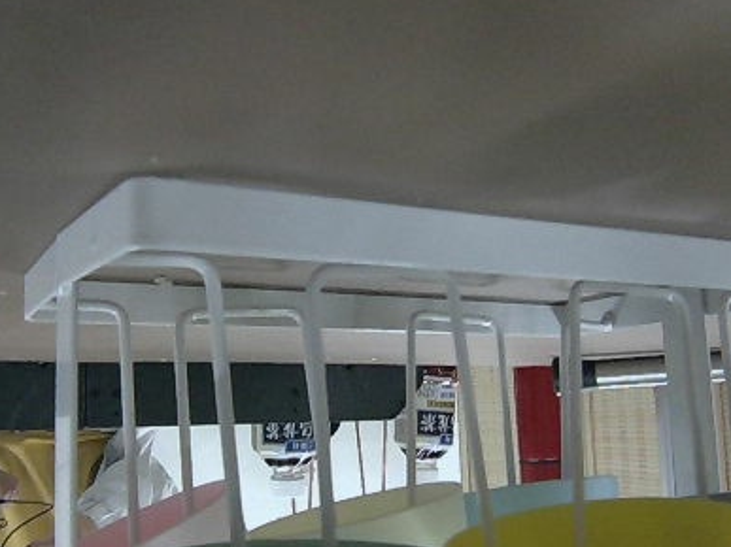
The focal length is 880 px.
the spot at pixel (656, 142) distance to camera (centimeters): 15.8
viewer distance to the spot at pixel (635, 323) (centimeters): 35.0
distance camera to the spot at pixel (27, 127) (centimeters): 14.0
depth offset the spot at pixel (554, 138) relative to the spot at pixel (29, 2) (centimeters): 5.4
